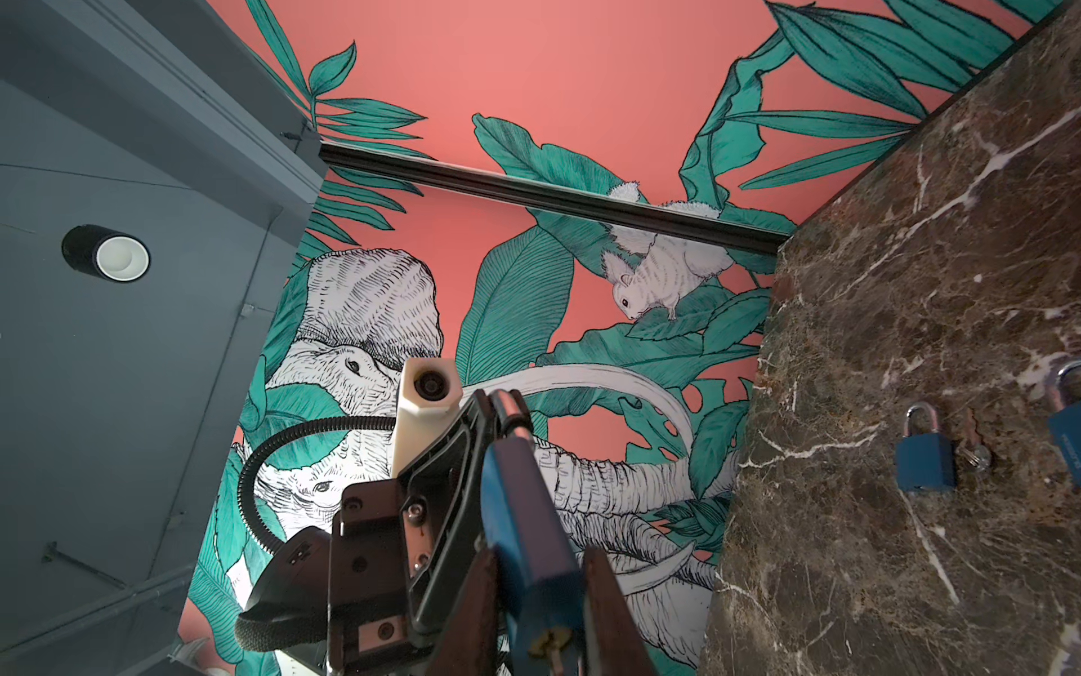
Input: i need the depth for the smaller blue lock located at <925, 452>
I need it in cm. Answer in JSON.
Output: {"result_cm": 27.3}
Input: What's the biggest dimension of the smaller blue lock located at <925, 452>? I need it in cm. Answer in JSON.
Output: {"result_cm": 6.2}
